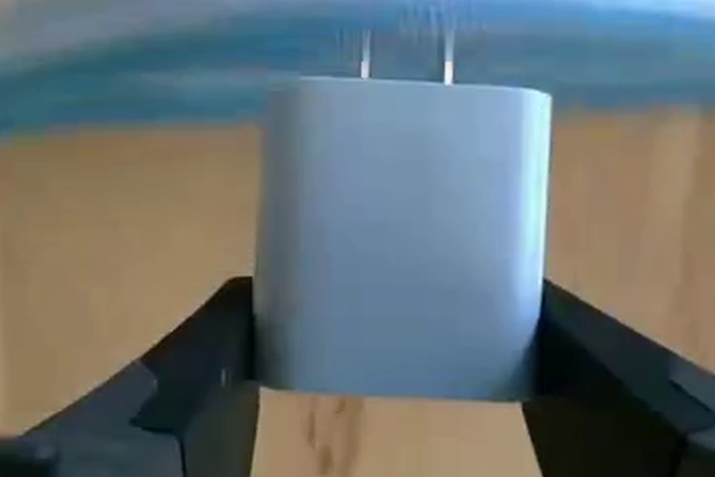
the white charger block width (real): 0.036 m
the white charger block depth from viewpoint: 0.079 m
